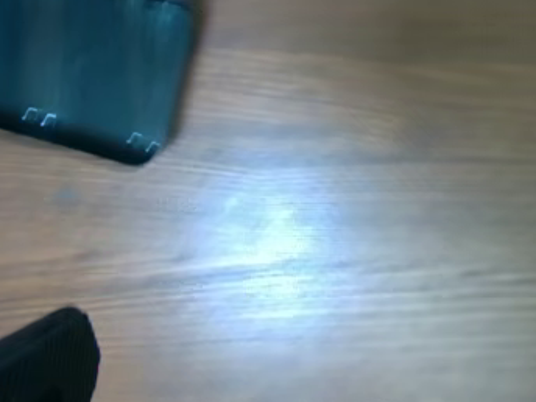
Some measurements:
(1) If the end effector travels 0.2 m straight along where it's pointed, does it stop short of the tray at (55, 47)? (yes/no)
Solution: yes
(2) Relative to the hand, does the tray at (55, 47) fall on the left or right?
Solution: left
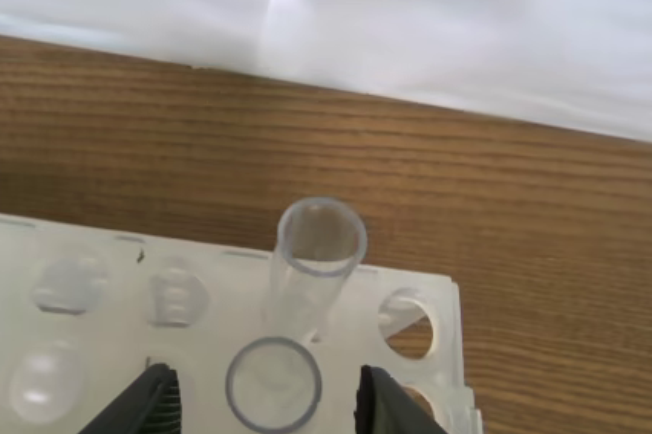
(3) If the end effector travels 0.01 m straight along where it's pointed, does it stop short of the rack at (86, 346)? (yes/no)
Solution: yes
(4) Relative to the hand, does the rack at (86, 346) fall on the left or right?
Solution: left
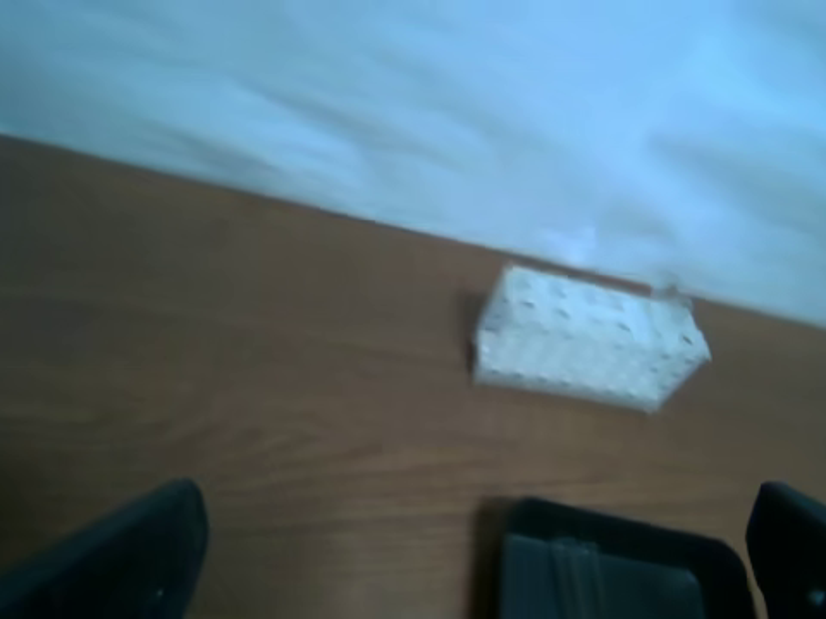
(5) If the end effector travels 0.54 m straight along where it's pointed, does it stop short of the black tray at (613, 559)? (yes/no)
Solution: no
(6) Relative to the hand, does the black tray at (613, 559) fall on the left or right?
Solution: right
